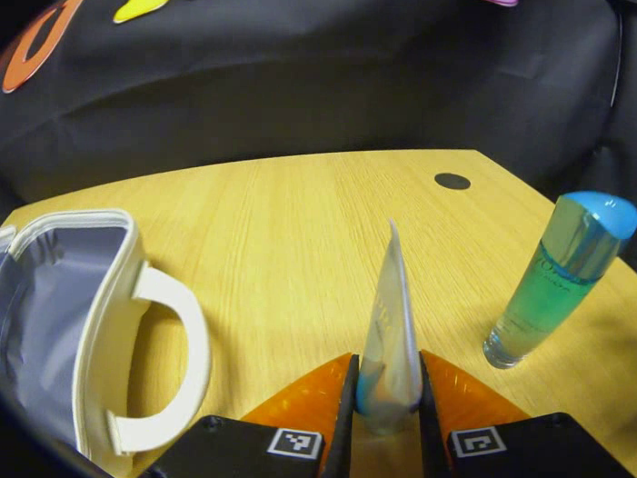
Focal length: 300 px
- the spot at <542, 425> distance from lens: 4.9 cm
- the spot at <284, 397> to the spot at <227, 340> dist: 12.6 cm
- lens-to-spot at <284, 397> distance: 10.0 cm
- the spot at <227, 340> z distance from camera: 21.0 cm
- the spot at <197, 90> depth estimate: 39.3 cm
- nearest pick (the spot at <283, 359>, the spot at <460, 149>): the spot at <283, 359>
